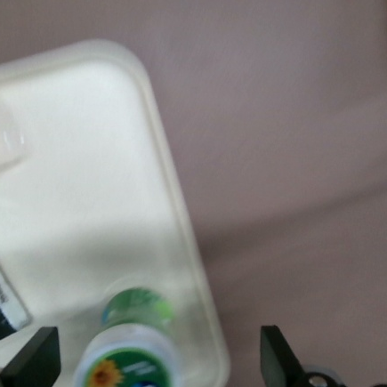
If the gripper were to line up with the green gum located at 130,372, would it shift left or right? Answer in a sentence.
To line up with the green gum located at 130,372, the gripper must shift left.
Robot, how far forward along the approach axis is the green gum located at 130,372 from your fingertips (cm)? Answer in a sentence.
Projected onto the approach axis, the distance from the fingertips to the green gum located at 130,372 comes to 0.8 cm.
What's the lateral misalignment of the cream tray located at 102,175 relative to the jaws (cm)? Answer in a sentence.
The horizontal offset in the image from the tool tip to the cream tray located at 102,175 is 4.8 cm to the left.
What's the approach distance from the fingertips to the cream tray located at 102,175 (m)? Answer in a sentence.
Depth-wise, along the approach, the cream tray located at 102,175 lies in front of the fingers by 0.092 m.
